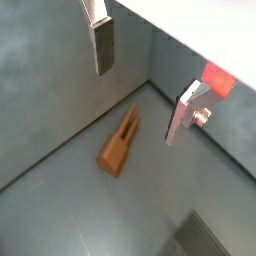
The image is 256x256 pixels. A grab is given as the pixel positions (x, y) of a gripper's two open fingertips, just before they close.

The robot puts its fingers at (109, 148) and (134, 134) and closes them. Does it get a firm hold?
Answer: No

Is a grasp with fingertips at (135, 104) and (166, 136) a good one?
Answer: No

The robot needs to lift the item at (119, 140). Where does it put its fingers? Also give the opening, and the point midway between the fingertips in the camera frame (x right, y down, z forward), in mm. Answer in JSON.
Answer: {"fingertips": [[101, 135], [138, 149]], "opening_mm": 72, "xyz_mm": [-10, 18, 284]}

